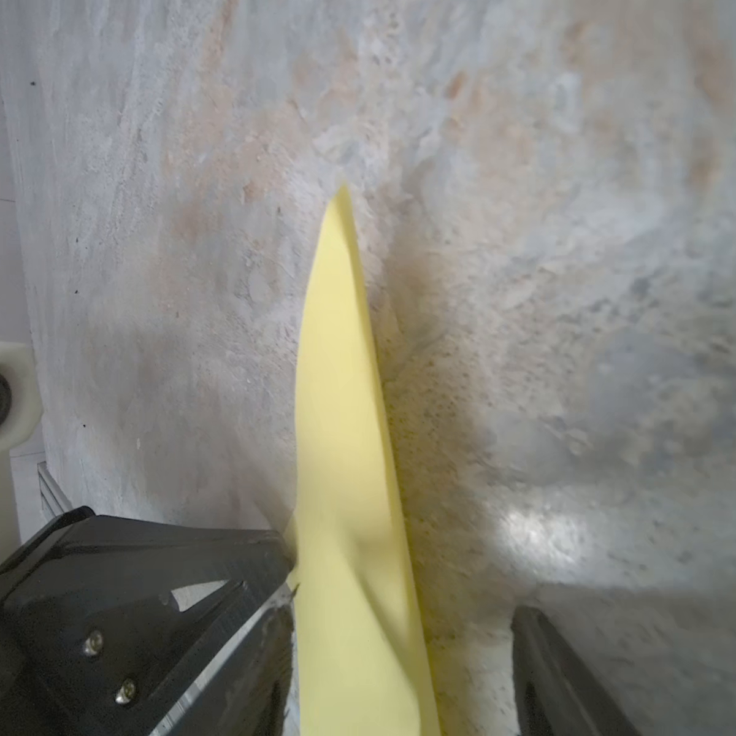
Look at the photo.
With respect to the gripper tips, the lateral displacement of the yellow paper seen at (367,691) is 1.1 centimeters to the left.
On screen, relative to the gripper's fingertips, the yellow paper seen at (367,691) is lower.
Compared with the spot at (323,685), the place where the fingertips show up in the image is higher.
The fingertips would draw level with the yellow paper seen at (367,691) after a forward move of 1.6 centimeters.
